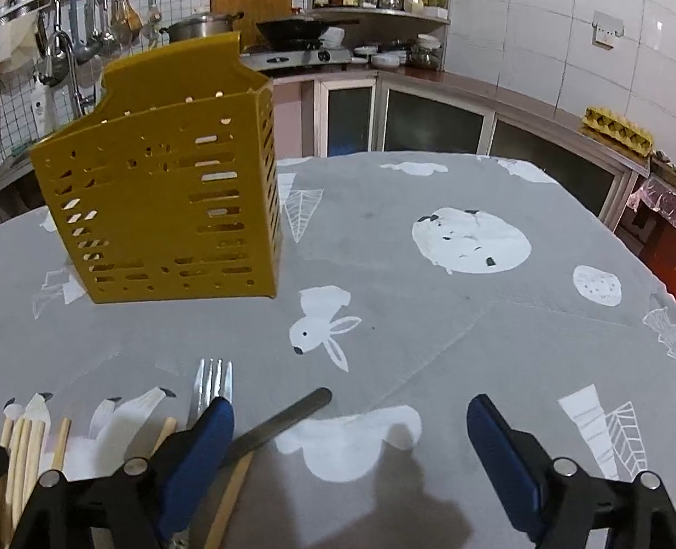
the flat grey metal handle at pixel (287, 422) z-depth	15.3 centimetres
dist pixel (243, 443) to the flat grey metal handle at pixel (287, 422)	2.5 centimetres
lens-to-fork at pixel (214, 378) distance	17.1 centimetres
